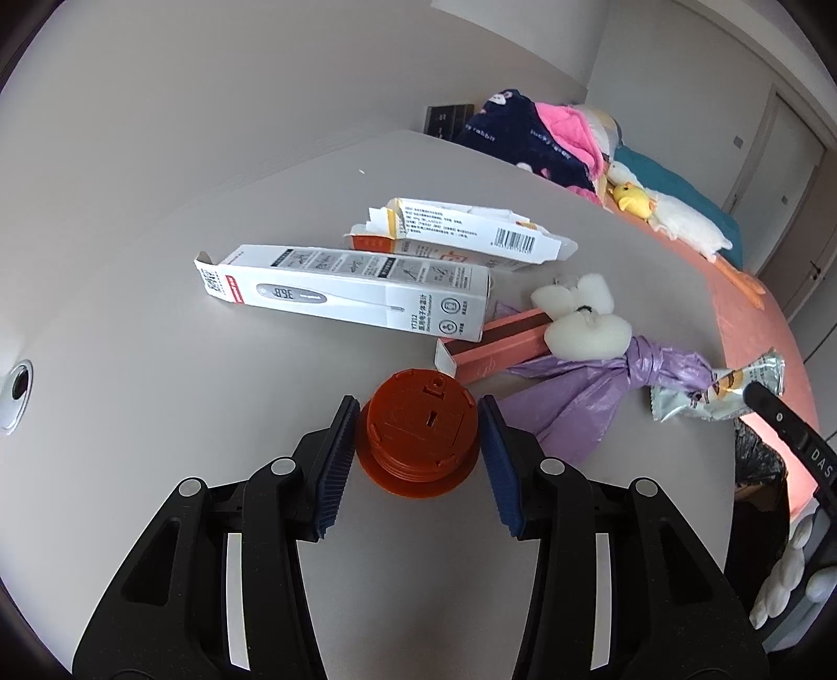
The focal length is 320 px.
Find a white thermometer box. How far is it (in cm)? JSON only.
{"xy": [345, 292], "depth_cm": 14.5}
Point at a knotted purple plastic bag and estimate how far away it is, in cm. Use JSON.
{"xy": [585, 393], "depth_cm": 15.1}
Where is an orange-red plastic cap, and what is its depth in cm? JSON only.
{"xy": [418, 437], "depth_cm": 9.3}
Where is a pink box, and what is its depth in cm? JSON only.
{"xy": [497, 347], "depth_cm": 14.9}
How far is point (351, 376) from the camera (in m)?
0.15
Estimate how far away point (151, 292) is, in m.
0.16
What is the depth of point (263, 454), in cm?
12.1
